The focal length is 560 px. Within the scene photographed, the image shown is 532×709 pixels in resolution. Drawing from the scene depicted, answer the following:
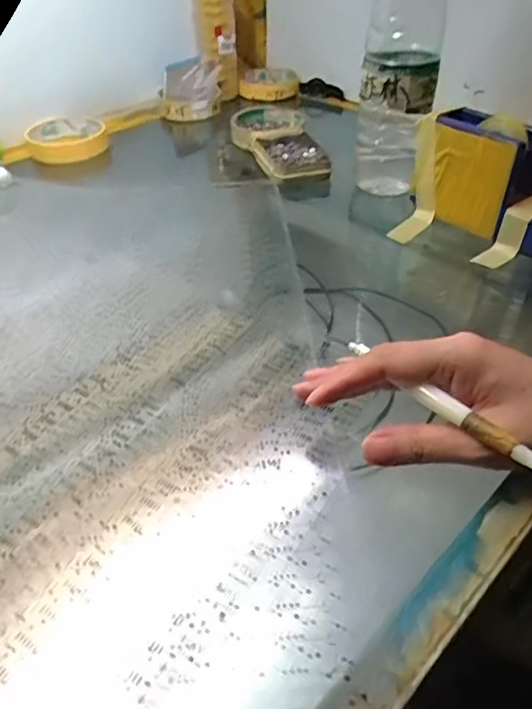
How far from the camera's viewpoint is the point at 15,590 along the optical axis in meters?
0.234

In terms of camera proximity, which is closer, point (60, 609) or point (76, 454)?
point (60, 609)

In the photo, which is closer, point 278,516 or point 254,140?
point 278,516

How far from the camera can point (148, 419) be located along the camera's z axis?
31.5cm

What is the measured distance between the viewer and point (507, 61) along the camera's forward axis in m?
0.557

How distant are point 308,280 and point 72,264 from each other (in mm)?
275

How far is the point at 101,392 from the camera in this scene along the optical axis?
33.3cm

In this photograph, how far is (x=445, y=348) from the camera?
27.0 cm

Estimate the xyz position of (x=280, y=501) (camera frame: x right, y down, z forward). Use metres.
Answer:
(0.007, 0.072, 0.271)

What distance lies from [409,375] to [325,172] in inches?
13.53

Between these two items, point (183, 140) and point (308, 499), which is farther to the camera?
point (183, 140)

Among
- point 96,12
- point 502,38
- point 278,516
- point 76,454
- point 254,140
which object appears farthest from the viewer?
point 96,12

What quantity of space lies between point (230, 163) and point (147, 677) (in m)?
0.744

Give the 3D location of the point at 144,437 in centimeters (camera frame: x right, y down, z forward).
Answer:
(-6.7, 4.6, 30.5)

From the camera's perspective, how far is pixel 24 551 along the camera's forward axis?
250 mm

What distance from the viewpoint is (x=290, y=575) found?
24.3cm

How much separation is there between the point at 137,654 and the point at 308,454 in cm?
12.4

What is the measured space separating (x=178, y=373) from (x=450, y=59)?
0.529 meters

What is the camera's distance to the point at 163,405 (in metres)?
0.324

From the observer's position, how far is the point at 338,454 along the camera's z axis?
0.293 meters

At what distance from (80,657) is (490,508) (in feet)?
0.641

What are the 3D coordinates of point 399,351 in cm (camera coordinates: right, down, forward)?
(6.6, -0.1, 27.4)

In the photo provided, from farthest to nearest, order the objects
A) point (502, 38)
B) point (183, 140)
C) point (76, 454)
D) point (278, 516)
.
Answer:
point (183, 140), point (502, 38), point (76, 454), point (278, 516)
